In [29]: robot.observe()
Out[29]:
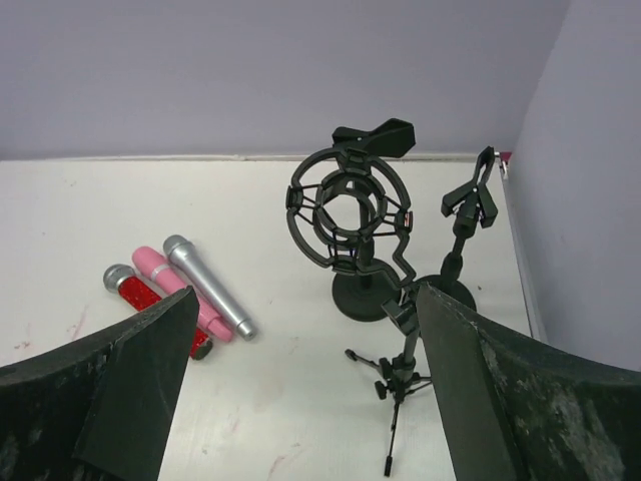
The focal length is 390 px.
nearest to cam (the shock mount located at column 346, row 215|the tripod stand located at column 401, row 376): the tripod stand
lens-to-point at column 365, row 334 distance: 59 centimetres
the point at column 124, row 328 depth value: 10 centimetres
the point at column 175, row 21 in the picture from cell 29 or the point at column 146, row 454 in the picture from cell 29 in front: the point at column 146, row 454 in the picture from cell 29
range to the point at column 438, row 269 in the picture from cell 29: 64 centimetres
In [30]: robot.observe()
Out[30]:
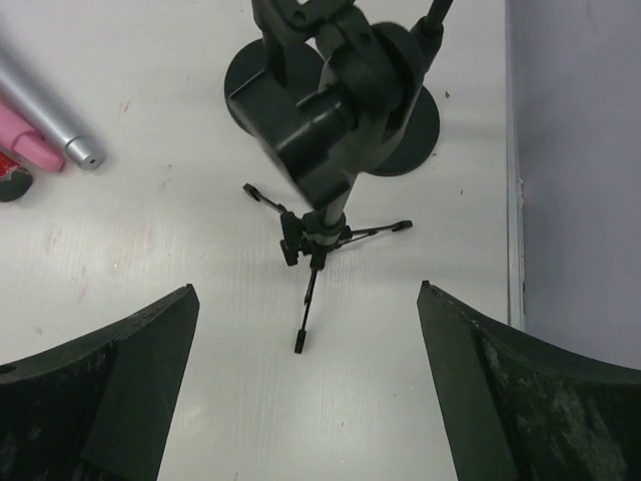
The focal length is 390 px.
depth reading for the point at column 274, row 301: 38 centimetres
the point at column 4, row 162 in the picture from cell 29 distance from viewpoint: 91 centimetres
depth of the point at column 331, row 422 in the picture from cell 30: 37 centimetres
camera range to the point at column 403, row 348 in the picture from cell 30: 38 centimetres
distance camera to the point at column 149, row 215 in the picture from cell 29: 77 centimetres
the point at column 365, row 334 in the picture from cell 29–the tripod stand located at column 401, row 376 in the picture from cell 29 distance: 14 centimetres
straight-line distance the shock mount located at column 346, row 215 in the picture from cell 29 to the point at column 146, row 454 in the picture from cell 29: 63 centimetres
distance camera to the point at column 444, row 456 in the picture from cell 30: 37 centimetres
